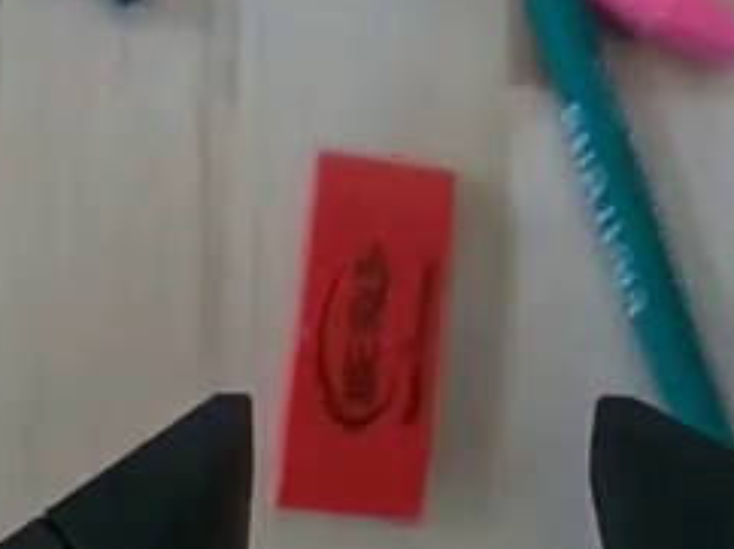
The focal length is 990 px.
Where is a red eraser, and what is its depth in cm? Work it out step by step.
Position in the image: (359, 423)
Endpoints: (349, 515), (386, 162)
Span in the image = √((386 - 349)² + (515 - 162)²) = 355 px
Actual span ≈ 4.9 cm
Depth = focal length × actual span / span in the image = 990 × 4.9 / 355 = 13.7 cm
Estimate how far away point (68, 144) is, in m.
0.136
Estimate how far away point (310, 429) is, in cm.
13.5
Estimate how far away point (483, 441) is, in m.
0.142
